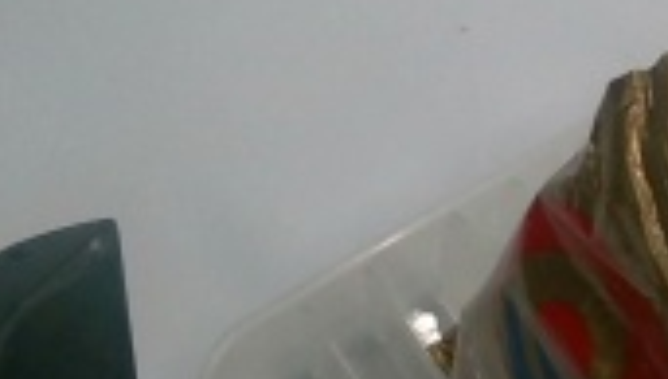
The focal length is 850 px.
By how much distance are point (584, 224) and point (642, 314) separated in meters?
0.017

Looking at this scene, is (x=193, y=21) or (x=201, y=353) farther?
(x=193, y=21)

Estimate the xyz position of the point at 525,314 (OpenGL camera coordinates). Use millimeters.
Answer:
(34, -22, -145)

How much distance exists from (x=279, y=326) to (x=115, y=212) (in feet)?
0.254

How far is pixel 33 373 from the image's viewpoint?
7.5 cm

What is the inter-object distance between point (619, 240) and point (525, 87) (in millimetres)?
236

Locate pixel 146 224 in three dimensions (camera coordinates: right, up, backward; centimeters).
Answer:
(-6.7, -1.3, -32.4)

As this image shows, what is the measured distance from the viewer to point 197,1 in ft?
1.215

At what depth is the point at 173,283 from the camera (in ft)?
1.026

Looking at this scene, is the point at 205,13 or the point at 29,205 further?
the point at 205,13

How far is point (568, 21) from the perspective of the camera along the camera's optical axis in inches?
13.96

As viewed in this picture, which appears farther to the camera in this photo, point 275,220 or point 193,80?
point 193,80

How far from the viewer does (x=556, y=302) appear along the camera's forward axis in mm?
134

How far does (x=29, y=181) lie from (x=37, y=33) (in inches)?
2.73

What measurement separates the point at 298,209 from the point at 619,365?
0.210 meters

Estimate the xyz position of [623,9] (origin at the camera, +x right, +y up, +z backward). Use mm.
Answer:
(125, 78, -356)

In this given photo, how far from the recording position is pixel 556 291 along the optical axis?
0.134 meters

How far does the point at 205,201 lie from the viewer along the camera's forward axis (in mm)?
327

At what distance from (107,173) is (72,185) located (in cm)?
1.3

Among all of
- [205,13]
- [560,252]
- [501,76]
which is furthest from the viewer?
[205,13]

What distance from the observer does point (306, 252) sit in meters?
0.315

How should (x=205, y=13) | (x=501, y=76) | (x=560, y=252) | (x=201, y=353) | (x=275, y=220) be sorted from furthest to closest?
(x=205, y=13), (x=501, y=76), (x=275, y=220), (x=201, y=353), (x=560, y=252)

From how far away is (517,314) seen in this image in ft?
0.490
